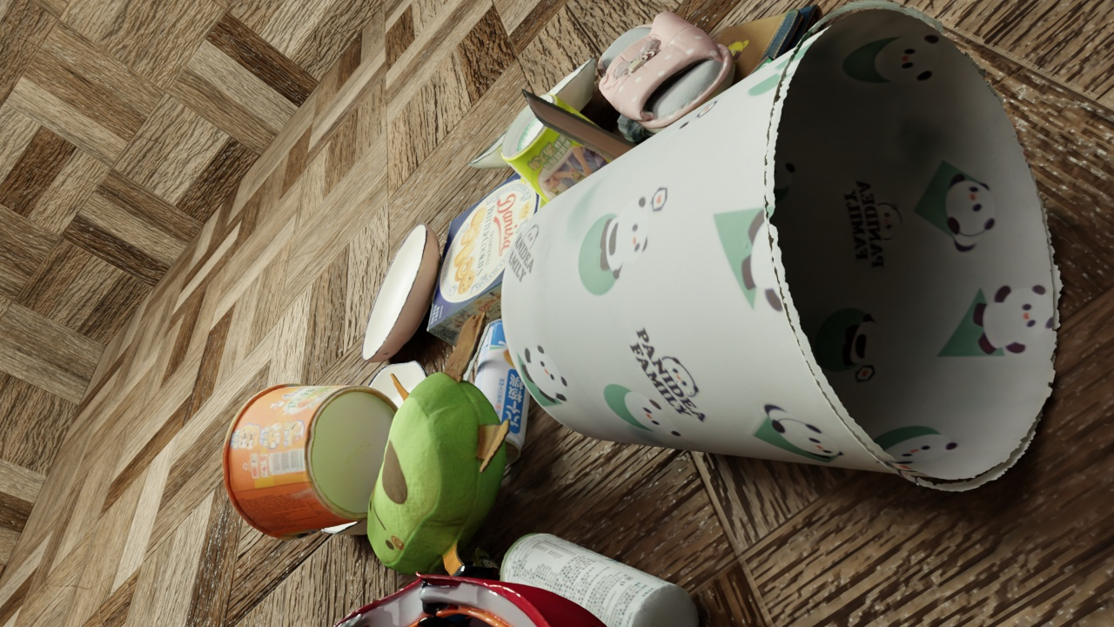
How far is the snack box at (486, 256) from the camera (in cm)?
92.1
